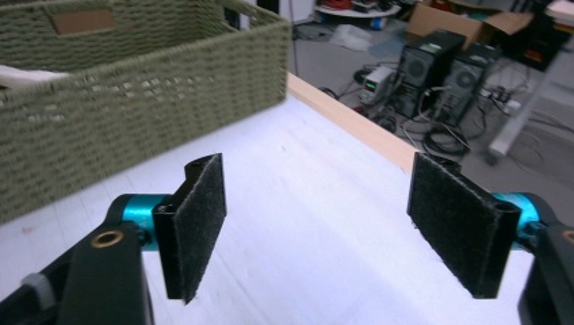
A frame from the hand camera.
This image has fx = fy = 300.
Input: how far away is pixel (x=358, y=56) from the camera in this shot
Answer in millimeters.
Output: Approximately 2207 millimeters.
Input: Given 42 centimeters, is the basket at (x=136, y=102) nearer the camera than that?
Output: Yep
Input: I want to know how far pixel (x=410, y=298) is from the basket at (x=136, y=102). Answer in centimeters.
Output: That's roughly 31.6 centimeters.
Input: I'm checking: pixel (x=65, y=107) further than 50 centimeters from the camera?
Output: Nope
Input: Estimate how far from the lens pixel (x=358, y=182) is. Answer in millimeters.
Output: Roughly 338 millimeters.
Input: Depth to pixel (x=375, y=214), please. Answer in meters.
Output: Somewhere near 0.304 meters.
